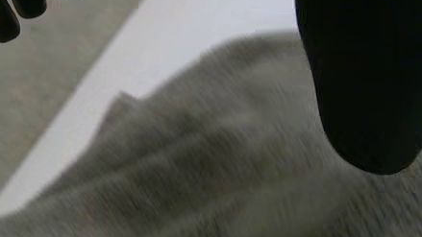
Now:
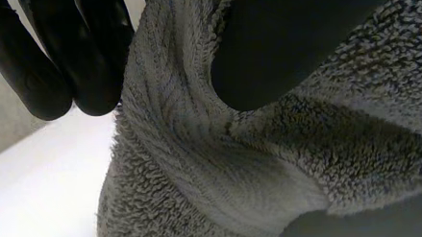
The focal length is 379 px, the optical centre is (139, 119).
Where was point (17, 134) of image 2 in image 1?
[28, 138]
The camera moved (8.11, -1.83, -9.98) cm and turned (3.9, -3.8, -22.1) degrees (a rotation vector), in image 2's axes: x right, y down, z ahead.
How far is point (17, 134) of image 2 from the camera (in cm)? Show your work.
Same point in image 1: (28, 138)
Lens distortion: small
With the camera's turn undone = (28, 138) rotated by (-3.9, 3.8, 22.1) degrees = (50, 125)
Parallax in x = 50 - 17 = 33 px
Pixels from centre = 50 - 139 = -89 px
Depth = (focal length * move right - pixels from centre * move ahead) / parallax = (379 * 8.11 - (-89) * (-9.98)) / 33 = (3073.69 - 888.22) / 33 = 2185.47 / 33 = 66.2 cm
